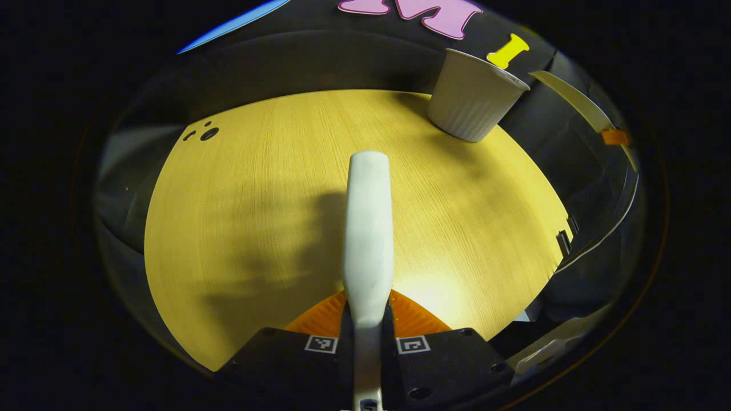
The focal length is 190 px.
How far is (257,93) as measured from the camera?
0.318 meters

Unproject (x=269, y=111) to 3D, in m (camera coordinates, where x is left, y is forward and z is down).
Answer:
(0.221, 0.324, -0.257)

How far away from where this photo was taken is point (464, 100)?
26.9cm

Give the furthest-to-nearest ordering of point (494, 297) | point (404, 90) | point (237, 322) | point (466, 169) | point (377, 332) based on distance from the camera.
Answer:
point (404, 90) > point (466, 169) > point (494, 297) > point (237, 322) > point (377, 332)

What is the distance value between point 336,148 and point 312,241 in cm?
17.6

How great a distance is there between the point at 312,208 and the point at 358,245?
5.24 inches

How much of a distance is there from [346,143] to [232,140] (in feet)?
0.781

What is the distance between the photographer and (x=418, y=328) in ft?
0.267

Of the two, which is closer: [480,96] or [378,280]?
[378,280]

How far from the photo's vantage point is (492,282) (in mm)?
205

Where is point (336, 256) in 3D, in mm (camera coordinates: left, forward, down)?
(33, 202, 61)

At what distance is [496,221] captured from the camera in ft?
0.855

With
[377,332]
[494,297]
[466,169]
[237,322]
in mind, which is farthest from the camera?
[466,169]

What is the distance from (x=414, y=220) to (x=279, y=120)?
340 mm

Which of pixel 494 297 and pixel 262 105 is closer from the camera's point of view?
pixel 494 297

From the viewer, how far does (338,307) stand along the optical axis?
10.8cm

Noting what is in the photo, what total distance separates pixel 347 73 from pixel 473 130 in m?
0.349

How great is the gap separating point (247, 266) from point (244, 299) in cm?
4.8

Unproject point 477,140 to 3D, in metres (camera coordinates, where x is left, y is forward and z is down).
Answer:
(-0.277, 0.358, -0.192)

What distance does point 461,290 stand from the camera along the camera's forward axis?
0.649 ft

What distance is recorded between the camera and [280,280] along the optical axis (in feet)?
0.581

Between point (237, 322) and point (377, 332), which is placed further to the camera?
point (237, 322)

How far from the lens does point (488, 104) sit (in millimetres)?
244
